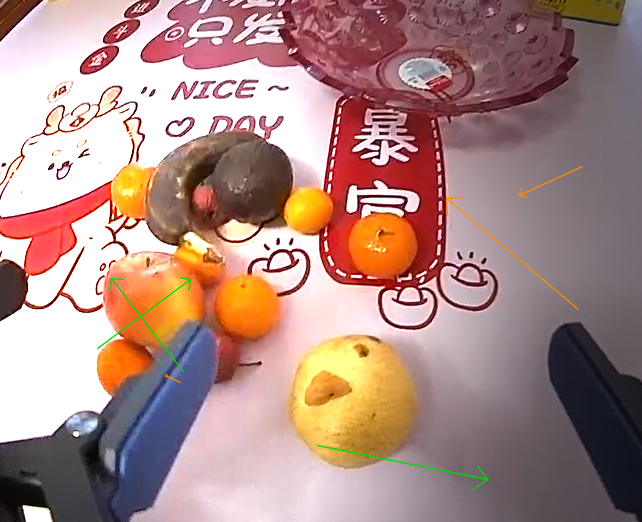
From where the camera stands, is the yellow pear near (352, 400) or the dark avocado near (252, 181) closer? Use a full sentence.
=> Checking the yellow pear near (352, 400) against the dark avocado near (252, 181), the one with less depth is the yellow pear.
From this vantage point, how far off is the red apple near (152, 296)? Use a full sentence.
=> The depth of the red apple near (152, 296) is 253 millimeters.
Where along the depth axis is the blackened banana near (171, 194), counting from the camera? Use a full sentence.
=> The estimated depth of the blackened banana near (171, 194) from the camera is 312 millimeters.
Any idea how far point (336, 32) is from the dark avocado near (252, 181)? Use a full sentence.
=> Measured in 3D, the distance from point (336, 32) to the dark avocado near (252, 181) is 225 millimeters.
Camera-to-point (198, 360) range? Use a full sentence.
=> Point (198, 360) lies at roughly 113 millimeters from the camera.
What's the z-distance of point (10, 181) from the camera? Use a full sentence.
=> Measured from the camera, point (10, 181) is 406 millimeters away.
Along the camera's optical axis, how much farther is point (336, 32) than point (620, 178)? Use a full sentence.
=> Along the optical axis, point (336, 32) is offset behind point (620, 178) by 90 millimeters.
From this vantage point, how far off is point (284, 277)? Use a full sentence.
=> The distance between the lens and point (284, 277) is 323 millimeters.
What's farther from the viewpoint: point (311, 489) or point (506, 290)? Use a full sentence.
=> Between point (506, 290) and point (311, 489), the one that lies farther from the camera is point (506, 290).
